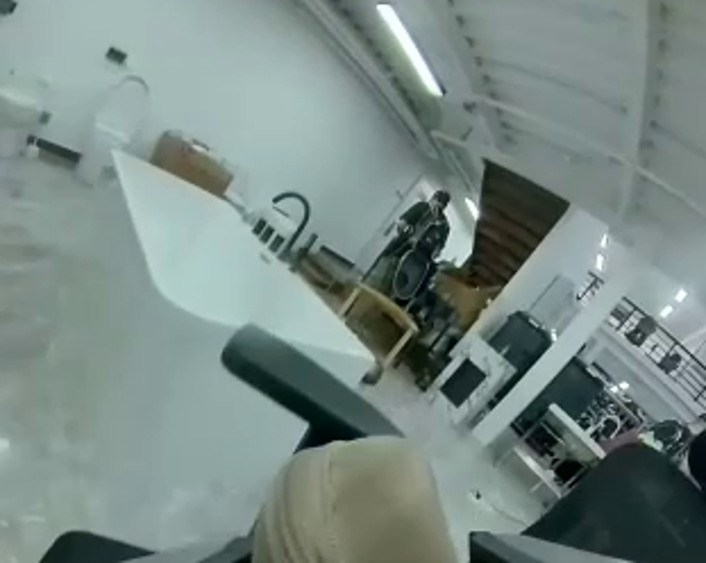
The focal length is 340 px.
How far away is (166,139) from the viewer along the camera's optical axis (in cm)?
321.8

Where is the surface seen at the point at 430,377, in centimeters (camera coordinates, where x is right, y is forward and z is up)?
(83.5, 350.3, -101.7)

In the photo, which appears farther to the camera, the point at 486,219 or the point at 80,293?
the point at 486,219

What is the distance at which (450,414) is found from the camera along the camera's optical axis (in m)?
3.025

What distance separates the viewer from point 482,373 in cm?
297.8

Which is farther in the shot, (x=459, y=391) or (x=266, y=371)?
(x=459, y=391)

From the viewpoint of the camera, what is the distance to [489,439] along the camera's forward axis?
306.6 cm

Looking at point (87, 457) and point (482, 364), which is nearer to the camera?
point (87, 457)

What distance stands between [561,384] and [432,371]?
1390 mm

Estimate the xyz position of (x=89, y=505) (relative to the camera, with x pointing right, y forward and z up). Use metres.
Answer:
(-0.699, 0.630, -0.533)

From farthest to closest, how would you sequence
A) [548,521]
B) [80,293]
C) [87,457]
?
[80,293] > [87,457] > [548,521]

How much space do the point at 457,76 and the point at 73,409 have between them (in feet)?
12.739

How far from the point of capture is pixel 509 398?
122.26 inches

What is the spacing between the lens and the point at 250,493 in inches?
39.75

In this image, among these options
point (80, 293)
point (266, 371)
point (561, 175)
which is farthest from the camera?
point (561, 175)

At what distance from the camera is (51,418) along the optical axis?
0.766 metres

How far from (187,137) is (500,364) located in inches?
153.34

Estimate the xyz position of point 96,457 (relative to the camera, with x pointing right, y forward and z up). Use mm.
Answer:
(-752, 761, -462)

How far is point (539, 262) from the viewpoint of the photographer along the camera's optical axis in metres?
3.751

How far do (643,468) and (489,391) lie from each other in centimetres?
280.3

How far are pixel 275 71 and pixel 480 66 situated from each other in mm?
2104

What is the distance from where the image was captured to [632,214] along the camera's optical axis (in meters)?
3.018

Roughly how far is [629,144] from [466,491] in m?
2.870
